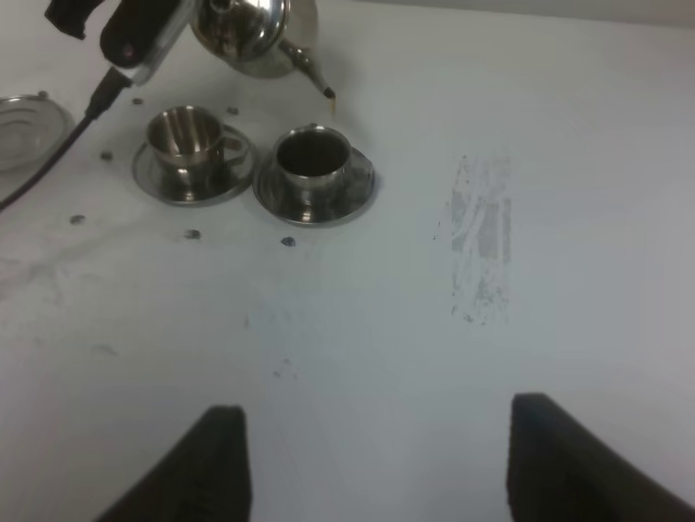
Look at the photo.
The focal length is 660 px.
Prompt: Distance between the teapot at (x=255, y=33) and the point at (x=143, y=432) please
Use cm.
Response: 25.0

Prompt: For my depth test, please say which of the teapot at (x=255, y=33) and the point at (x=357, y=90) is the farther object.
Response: point at (x=357, y=90)

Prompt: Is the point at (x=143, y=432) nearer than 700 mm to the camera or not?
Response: Yes

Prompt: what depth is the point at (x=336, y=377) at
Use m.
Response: 0.400

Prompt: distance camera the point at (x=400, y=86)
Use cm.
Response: 59.5

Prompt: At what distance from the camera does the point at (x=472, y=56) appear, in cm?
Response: 62.7

